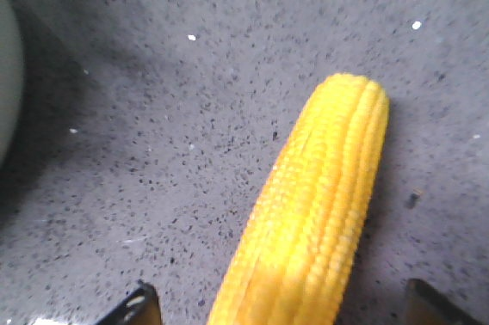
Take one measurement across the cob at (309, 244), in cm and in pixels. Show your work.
Physical size ≈ 4.9 cm
Endpoints: (246, 225), (353, 258)
Size in the image = √((353 - 246)² + (258 - 225)²) = 112 px
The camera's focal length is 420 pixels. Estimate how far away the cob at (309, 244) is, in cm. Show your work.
Distance = focal length · physical size / size in the image = 420 · 4.9 / 112 = 18.4 cm
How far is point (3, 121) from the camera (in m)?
0.22
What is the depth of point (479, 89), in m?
0.23
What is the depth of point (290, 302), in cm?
16.6
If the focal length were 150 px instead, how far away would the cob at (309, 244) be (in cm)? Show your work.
Distance = focal length · physical size / size in the image = 150 · 4.9 / 112 = 6.6 cm
